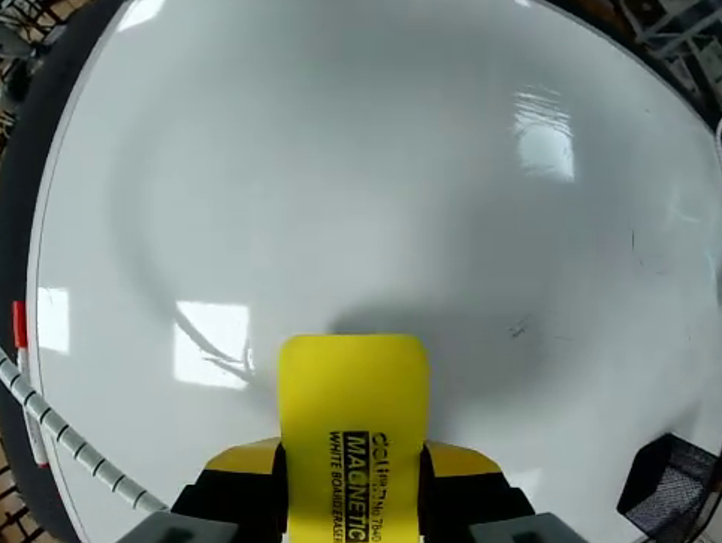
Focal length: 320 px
measured distance the eraser at <355, 436> to pixel <151, 123>	20.9 centimetres
measured distance pixel <210, 283> to pixel <541, 210>	19.0 centimetres
measured distance pixel <514, 86> to pixel <485, 201>	9.6 centimetres
